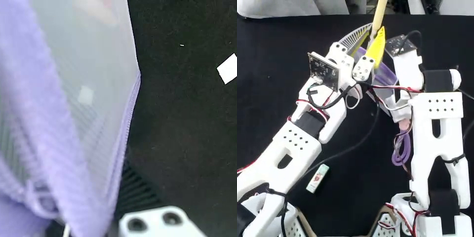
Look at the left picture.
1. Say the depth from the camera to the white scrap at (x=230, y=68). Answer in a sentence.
The white scrap at (x=230, y=68) is at a depth of 24.7 centimetres.
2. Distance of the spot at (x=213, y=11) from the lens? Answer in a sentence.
The spot at (x=213, y=11) lies at roughly 23.0 centimetres from the camera.
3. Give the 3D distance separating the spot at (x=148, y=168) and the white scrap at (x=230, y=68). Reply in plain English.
Straight-line distance, the spot at (x=148, y=168) to the white scrap at (x=230, y=68): 14.2 centimetres.
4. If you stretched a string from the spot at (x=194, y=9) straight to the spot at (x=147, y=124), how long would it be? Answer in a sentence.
The spot at (x=194, y=9) and the spot at (x=147, y=124) sit about 12.6 centimetres from each other.
